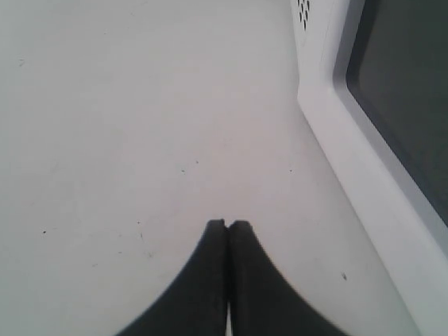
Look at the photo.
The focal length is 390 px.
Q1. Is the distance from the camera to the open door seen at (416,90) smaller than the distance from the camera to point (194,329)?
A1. nope

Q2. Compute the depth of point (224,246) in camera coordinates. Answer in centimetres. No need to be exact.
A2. 10 centimetres

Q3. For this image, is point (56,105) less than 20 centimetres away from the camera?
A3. nope

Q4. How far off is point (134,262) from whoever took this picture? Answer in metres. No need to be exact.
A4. 0.26 metres

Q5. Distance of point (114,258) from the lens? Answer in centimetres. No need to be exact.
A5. 26 centimetres

